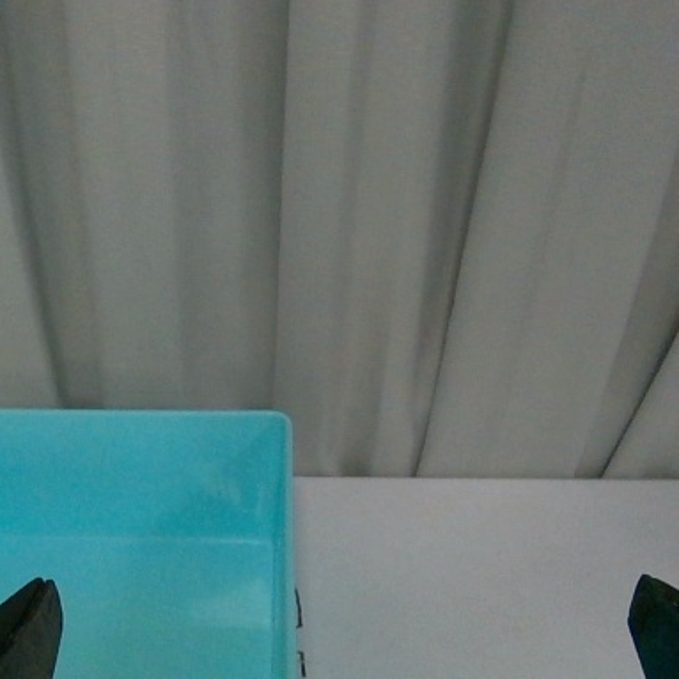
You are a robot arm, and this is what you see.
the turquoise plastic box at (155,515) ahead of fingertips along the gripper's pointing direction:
13 inches
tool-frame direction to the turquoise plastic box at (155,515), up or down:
Down
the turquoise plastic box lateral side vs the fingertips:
Left
